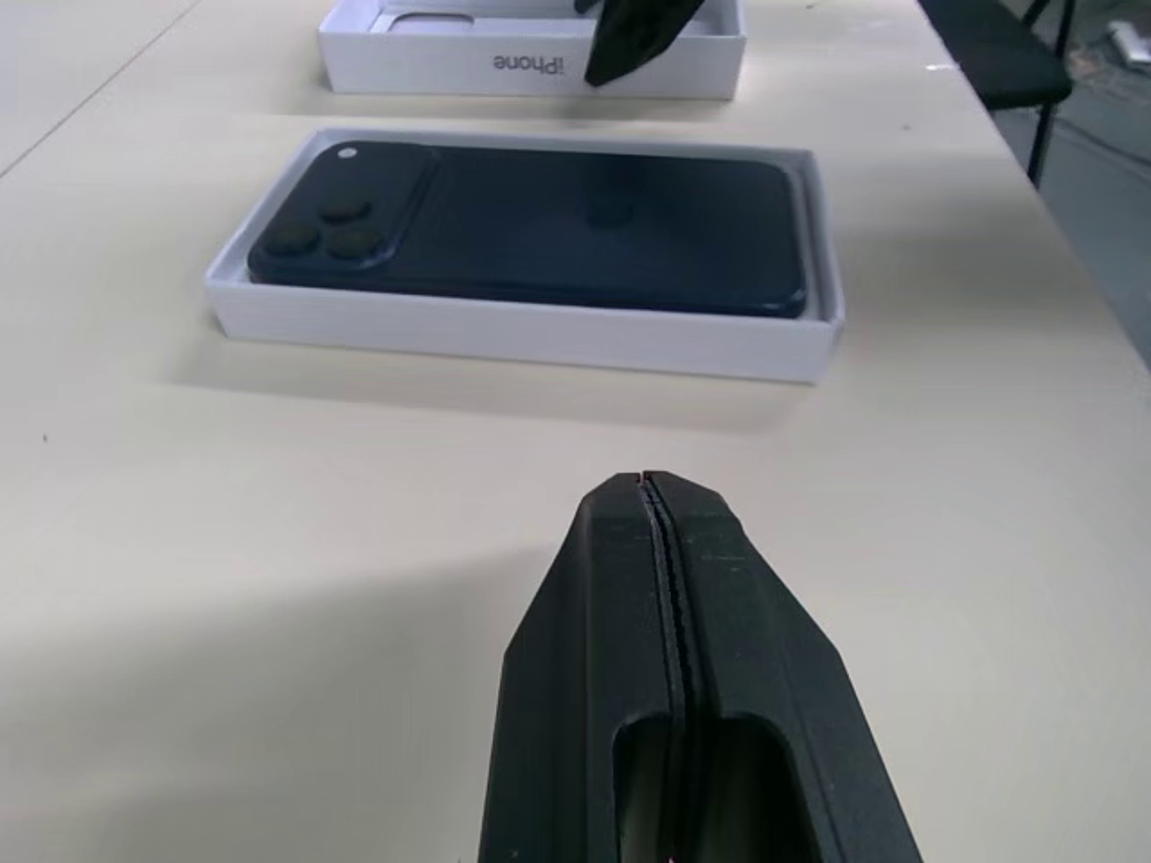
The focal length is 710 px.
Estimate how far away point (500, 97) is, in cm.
28.5
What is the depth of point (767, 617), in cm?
6.6
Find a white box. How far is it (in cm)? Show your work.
Position in the image: (542, 333)
Edge pixels: (244, 223), (837, 269)
Span in the image = √((837 - 244)² + (269 - 223)²) = 595 px
Actual span ≈ 16.4 cm
Depth = focal length · actual span / span in the image = 710 · 16.4 / 595 = 19.6 cm
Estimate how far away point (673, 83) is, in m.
0.28
